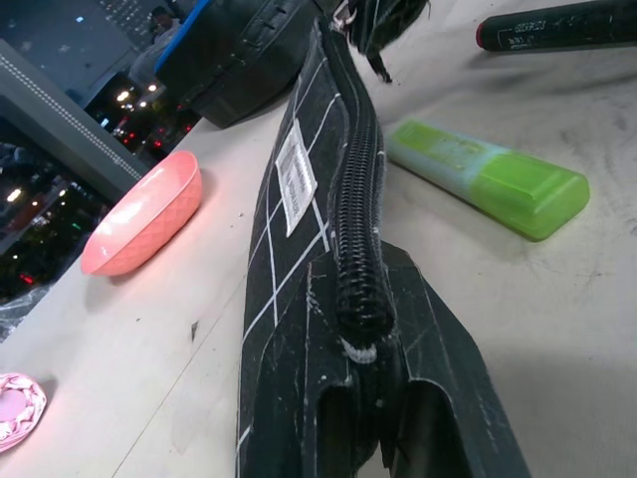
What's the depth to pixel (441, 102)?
Around 23.3 centimeters.
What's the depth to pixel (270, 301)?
Around 14.6 centimeters.
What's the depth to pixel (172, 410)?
Around 19.8 centimeters.
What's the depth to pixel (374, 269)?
Around 6.8 centimeters.
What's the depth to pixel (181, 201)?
Around 34.3 centimeters.
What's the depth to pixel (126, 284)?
Around 35.9 centimeters.
